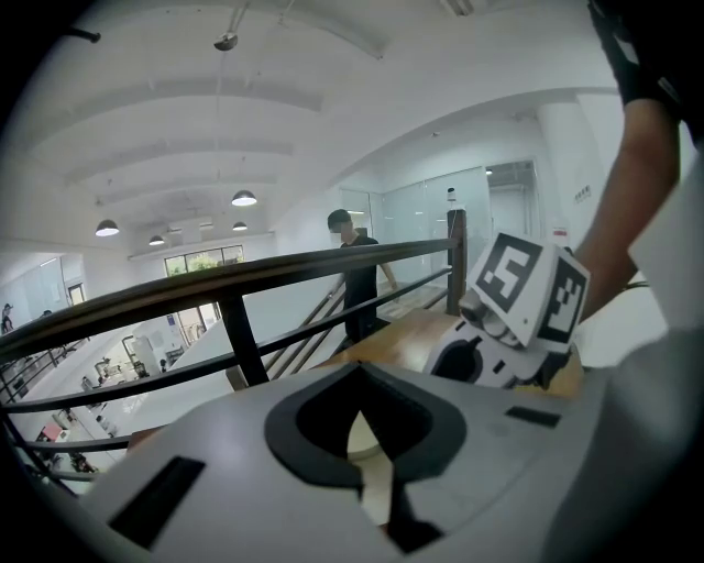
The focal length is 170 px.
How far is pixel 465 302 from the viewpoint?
0.136 meters

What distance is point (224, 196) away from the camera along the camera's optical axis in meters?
3.789

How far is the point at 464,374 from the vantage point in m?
0.149

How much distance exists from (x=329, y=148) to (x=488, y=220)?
121.95 inches

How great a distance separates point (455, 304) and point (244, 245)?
20.738 feet

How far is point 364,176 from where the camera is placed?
3711mm

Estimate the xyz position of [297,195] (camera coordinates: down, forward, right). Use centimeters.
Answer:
(-198.3, 347.1, -126.6)

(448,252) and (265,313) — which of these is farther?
(265,313)

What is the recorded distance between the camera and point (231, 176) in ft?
10.636

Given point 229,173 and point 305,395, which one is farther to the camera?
point 229,173

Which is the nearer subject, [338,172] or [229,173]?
[338,172]

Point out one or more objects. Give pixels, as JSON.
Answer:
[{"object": "pot", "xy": [358, 445]}]

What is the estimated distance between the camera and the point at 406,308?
2.635 m

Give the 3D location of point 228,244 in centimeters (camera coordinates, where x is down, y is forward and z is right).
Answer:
(-126.9, 492.2, -432.2)

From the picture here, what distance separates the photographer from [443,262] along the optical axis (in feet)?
10.462

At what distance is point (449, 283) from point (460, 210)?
2.257 feet

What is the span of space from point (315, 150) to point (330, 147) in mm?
510

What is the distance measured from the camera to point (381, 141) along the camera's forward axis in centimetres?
164.3
